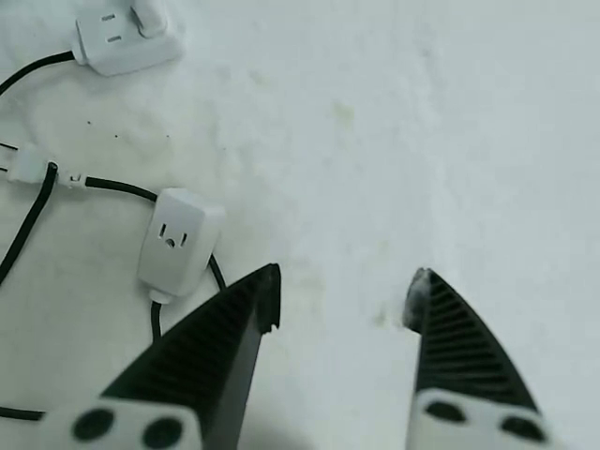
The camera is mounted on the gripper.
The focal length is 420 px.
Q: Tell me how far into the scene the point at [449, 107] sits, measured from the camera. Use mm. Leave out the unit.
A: 218
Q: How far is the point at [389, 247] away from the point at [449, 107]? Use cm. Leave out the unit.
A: 7.8
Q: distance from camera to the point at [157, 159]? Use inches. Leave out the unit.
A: 8.7
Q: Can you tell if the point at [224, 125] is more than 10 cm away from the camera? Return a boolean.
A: True
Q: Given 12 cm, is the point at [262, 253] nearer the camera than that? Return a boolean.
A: False
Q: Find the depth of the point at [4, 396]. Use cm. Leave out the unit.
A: 21.8
